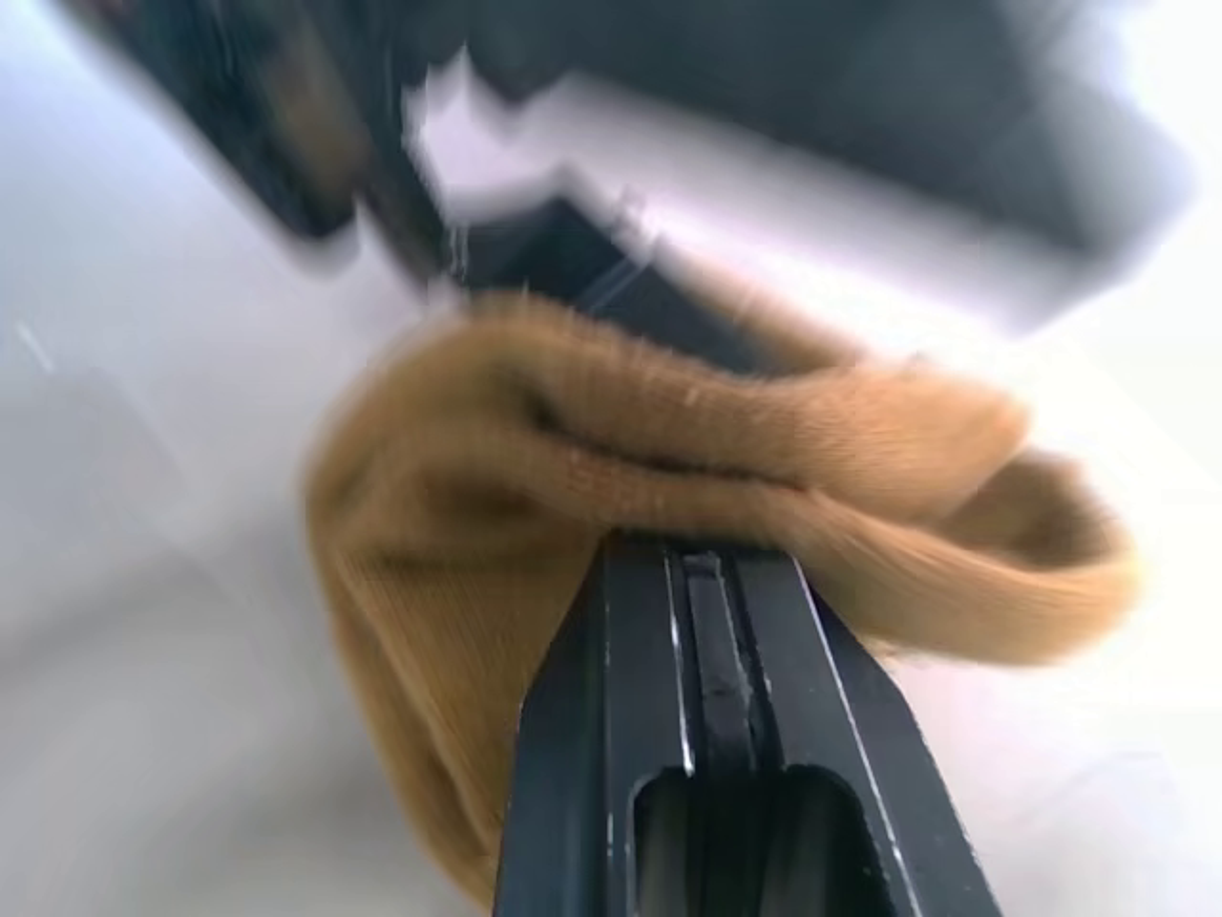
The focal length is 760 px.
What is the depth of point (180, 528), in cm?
13.4
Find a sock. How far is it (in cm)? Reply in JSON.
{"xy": [631, 459], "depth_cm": 8.1}
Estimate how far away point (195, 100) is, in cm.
9.5
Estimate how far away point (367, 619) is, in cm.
9.0
